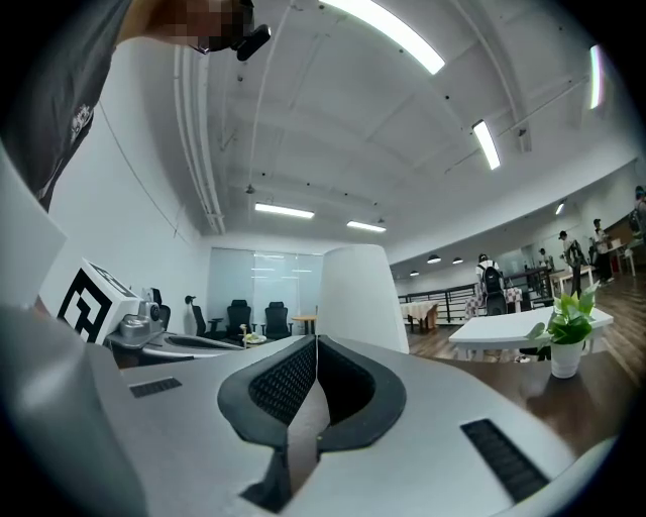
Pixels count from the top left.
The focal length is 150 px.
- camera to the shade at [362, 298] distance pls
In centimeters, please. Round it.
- around 20 cm
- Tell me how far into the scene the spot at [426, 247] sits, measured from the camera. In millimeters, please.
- around 3803 mm
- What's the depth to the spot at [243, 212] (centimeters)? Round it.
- around 359 cm
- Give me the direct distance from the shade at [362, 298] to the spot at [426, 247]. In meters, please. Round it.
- around 4.64 m
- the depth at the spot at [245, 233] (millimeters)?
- around 3530 mm
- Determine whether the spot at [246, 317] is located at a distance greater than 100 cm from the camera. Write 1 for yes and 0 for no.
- 1
